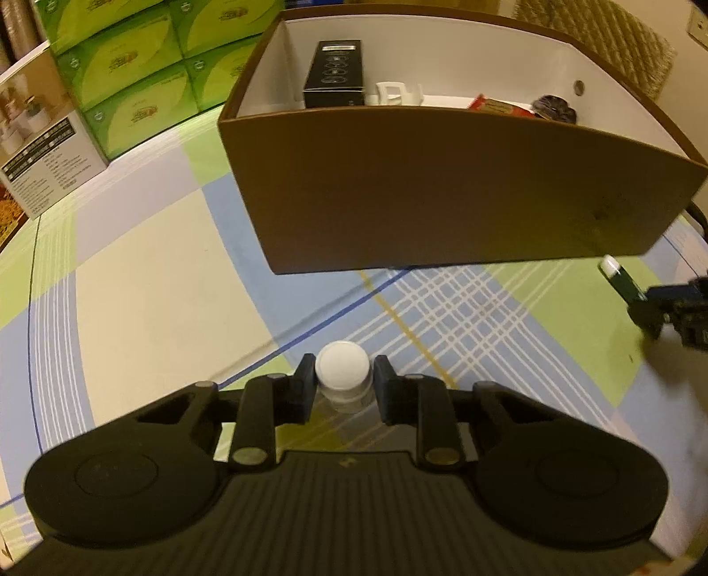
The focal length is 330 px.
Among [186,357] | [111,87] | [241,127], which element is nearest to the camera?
[241,127]

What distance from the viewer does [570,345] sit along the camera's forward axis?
181 mm

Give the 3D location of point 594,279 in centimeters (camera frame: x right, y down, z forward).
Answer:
(19.6, -0.1, 20.6)

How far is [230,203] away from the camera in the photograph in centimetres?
25.6

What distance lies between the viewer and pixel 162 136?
0.327 metres

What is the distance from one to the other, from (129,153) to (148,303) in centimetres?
23.5

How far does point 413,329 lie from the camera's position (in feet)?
0.646

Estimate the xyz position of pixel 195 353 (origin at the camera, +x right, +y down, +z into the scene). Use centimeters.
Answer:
(-9.6, 4.6, 19.0)

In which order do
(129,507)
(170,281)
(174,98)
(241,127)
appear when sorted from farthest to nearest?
(174,98) > (170,281) > (241,127) > (129,507)

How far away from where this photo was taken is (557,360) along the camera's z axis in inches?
6.96

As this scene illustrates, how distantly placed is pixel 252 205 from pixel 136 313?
0.130 m

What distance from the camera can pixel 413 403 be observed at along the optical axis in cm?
9.8

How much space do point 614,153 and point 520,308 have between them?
11.9 centimetres

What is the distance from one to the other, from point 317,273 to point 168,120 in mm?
293

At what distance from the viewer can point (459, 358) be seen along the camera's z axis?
0.607ft

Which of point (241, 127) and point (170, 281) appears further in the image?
point (170, 281)

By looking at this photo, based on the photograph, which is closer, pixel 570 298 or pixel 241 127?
pixel 241 127

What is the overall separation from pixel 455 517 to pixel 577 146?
166 mm

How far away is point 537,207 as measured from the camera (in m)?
0.166

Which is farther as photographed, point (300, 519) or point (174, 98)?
point (174, 98)

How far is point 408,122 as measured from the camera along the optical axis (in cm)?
12.1

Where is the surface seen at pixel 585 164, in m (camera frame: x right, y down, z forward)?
(0.127, -0.062, 0.134)

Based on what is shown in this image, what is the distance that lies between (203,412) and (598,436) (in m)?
0.100
